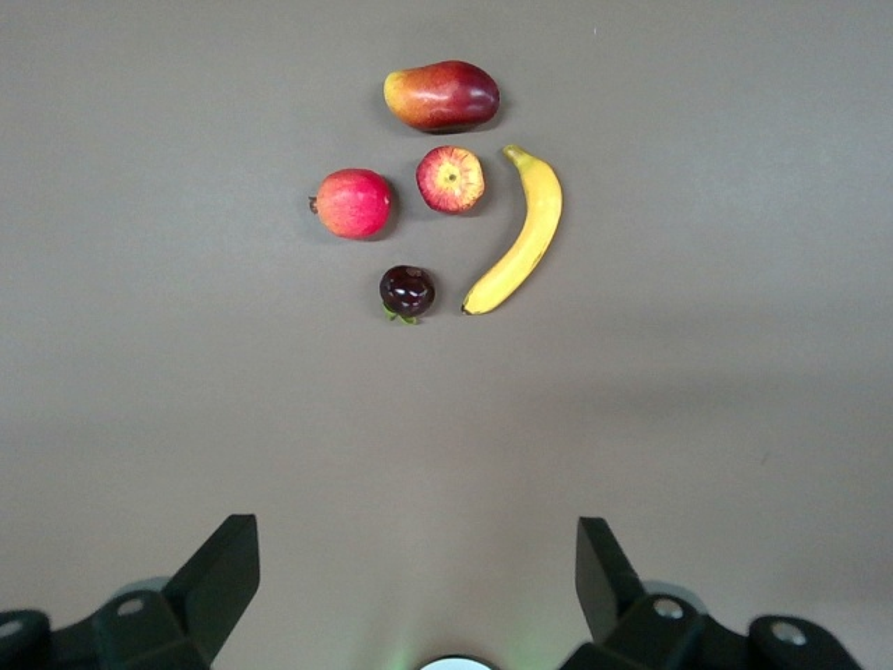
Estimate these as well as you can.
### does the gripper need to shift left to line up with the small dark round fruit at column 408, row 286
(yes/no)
Yes.

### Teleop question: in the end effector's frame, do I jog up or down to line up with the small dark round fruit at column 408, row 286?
Up.

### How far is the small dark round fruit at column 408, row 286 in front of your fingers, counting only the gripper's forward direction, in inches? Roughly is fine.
17 in.

